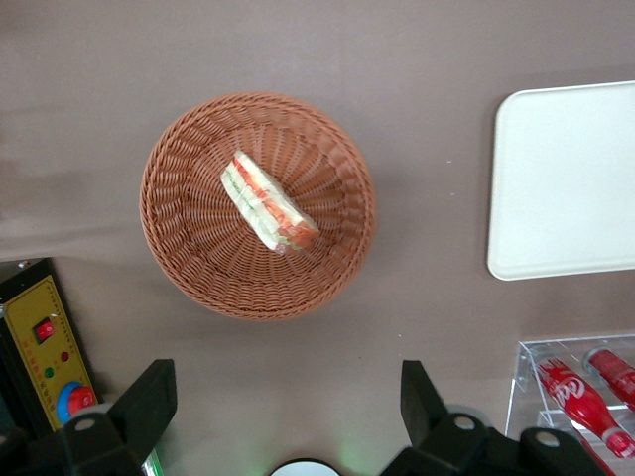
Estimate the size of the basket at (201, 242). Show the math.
True size ≈ 29.0 cm
Edge pixels: (140, 206), (374, 206)
Apparent size = 374 − 140 = 234 px
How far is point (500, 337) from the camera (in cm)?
61.3
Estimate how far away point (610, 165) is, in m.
0.524
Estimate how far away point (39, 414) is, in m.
0.490
